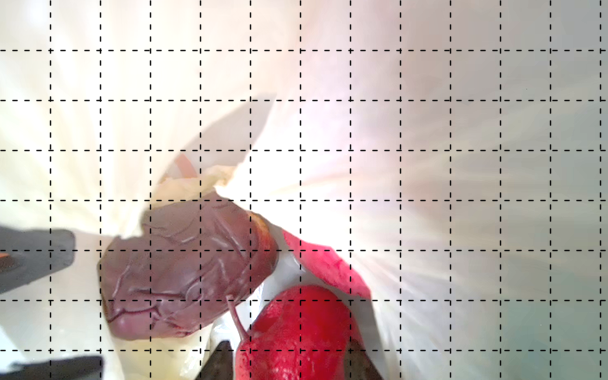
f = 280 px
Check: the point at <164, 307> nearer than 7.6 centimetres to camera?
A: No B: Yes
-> A
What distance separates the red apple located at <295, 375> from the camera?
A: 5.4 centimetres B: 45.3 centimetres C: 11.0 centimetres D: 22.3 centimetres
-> C
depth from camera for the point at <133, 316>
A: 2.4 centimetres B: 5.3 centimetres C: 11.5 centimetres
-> C
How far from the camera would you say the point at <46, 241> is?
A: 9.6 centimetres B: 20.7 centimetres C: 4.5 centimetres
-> A
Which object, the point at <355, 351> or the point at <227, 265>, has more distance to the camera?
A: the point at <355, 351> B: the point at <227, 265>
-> B
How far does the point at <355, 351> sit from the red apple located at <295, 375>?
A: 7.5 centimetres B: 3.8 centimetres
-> B
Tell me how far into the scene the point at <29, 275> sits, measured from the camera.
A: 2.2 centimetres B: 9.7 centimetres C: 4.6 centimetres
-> B
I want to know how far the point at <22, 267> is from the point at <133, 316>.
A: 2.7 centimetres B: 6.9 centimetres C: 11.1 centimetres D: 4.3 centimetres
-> D
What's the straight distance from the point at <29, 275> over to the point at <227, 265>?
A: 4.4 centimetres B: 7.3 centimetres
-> B
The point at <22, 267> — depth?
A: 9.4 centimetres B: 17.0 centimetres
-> A
